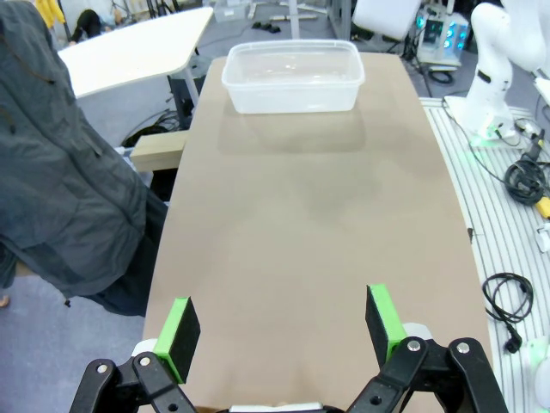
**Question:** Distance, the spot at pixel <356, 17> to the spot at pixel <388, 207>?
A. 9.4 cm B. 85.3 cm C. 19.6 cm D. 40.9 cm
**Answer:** D. 40.9 cm

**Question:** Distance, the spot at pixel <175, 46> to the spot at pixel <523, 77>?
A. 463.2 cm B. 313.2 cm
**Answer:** B. 313.2 cm

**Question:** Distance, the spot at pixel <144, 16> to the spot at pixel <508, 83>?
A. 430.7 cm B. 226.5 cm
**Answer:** A. 430.7 cm

